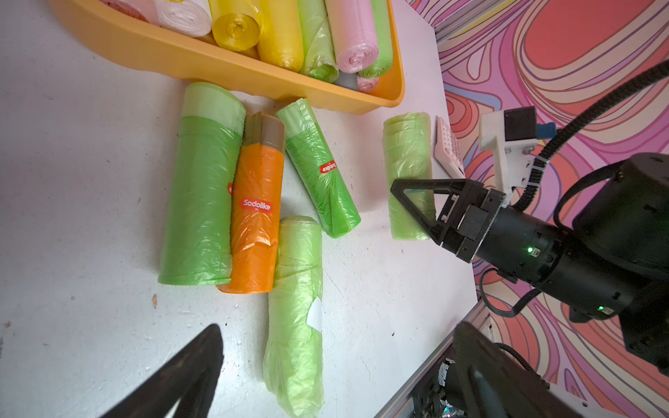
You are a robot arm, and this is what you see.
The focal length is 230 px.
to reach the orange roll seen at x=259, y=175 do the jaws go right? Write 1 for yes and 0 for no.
0
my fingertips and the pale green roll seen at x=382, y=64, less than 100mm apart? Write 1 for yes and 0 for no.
0
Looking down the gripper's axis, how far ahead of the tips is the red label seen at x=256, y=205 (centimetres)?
11.3cm
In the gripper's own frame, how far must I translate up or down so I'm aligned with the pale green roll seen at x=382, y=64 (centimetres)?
up by 10.3cm
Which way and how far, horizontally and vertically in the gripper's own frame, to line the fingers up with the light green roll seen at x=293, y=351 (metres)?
left by 0.035m / down by 0.104m
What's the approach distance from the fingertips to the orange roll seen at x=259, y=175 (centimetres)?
12.8cm
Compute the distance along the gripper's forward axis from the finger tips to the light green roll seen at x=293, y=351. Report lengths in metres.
0.061m
